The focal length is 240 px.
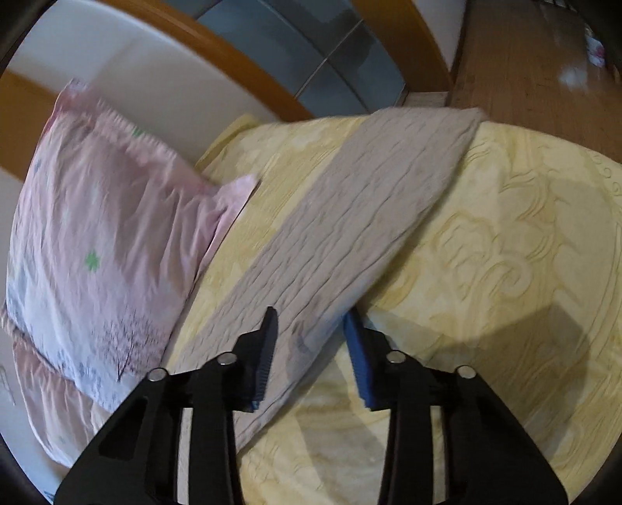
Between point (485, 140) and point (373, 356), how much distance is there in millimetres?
125

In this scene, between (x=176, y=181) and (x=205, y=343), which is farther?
(x=176, y=181)

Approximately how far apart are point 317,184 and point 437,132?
0.299ft

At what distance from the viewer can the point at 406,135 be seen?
0.13 metres

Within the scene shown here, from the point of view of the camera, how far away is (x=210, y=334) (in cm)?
19.4

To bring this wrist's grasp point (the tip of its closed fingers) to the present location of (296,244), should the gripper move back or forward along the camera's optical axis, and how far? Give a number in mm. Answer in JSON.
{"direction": "forward", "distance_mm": 28}

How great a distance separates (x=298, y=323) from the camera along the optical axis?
0.430ft

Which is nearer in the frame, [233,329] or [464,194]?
[464,194]

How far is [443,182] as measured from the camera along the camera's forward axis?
103mm

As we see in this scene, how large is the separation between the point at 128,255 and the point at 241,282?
141 mm

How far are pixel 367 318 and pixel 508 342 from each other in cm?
6.8

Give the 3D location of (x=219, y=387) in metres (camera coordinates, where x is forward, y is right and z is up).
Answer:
(0.061, -0.028, -0.041)

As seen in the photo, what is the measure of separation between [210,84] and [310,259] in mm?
439

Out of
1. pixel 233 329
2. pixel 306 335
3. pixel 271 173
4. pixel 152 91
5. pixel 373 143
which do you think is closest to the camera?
pixel 306 335

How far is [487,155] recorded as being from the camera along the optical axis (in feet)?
0.30

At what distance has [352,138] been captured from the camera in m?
0.16

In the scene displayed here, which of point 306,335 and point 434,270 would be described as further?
point 306,335

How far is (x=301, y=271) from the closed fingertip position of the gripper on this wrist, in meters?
0.03

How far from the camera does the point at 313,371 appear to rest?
0.396 feet

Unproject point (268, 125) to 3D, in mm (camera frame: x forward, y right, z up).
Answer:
(305, -61, 183)

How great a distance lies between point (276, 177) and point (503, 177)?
0.19 meters

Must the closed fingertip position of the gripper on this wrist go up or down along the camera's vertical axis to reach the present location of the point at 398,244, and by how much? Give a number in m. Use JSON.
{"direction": "up", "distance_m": 0.041}

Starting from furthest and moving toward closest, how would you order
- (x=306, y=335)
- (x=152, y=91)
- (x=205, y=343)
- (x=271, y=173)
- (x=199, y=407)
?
(x=152, y=91), (x=271, y=173), (x=205, y=343), (x=306, y=335), (x=199, y=407)

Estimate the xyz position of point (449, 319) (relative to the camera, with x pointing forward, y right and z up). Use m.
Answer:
(0.085, 0.058, -0.028)

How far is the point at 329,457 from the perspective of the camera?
91 millimetres

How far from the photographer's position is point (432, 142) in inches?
4.52

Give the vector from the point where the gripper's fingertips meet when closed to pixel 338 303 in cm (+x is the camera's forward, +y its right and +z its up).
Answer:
(-1.3, 1.3, 1.2)
